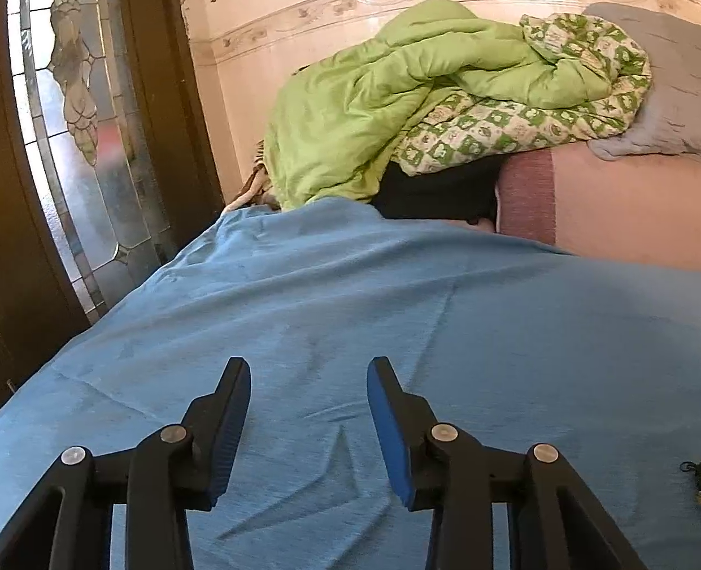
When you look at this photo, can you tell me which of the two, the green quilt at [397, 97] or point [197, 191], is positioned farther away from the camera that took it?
point [197, 191]
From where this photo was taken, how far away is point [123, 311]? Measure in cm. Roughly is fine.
44 cm
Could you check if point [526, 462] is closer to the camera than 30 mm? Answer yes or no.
no
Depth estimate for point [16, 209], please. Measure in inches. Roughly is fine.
19 in
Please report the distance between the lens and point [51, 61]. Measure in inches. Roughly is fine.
18 in
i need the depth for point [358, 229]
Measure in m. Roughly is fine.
0.56 m
